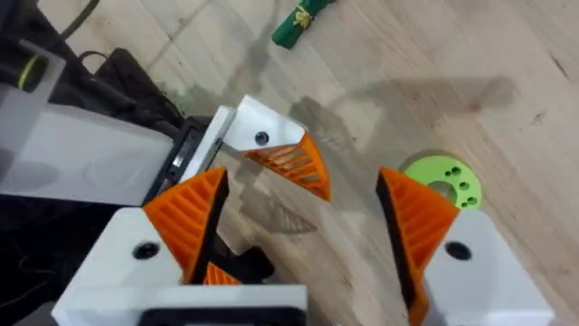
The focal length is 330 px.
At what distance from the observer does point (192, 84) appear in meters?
0.45

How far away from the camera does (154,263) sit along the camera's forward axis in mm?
106

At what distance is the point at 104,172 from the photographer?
0.689ft

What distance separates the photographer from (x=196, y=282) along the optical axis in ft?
0.37

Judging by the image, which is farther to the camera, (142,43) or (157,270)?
(142,43)

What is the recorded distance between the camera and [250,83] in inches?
16.72

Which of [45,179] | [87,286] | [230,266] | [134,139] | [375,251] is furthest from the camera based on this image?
[375,251]

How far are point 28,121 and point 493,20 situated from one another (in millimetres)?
406

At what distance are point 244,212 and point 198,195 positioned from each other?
321 mm

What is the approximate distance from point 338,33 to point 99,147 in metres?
0.29

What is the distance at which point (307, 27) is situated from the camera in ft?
1.28

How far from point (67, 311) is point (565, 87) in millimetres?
441

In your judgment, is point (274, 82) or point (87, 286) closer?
point (87, 286)

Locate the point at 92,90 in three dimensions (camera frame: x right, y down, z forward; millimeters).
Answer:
(-156, -53, 257)

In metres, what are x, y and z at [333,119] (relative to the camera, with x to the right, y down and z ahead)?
(0.049, -0.048, 0.407)

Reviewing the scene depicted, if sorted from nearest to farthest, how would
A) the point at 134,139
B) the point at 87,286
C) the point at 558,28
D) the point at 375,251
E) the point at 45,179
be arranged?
the point at 87,286
the point at 45,179
the point at 134,139
the point at 558,28
the point at 375,251

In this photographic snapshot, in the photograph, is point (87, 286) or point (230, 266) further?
point (230, 266)

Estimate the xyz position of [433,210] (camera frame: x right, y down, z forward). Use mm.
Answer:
(58, 22, 137)

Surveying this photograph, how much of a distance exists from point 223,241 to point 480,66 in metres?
0.39

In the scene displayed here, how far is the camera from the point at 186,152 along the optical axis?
243mm

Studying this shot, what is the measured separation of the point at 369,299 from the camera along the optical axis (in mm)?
443

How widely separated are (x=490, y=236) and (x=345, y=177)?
300mm

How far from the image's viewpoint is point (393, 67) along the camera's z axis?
1.242 feet
